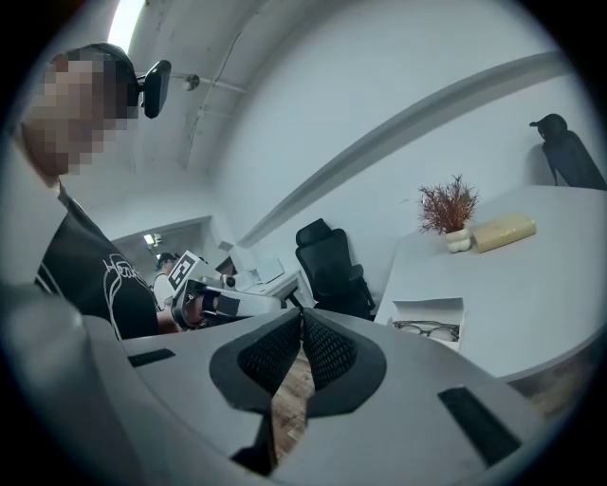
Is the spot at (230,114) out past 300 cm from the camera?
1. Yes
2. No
2. No
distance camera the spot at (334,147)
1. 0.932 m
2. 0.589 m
1. 0.932 m
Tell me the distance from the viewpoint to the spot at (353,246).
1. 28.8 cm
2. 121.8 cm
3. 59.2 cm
2. 121.8 cm
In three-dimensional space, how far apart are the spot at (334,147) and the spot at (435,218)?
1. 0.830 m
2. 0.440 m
1. 0.830 m
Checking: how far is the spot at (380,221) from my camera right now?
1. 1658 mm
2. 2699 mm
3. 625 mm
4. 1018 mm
4. 1018 mm
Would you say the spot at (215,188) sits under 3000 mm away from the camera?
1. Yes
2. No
1. Yes
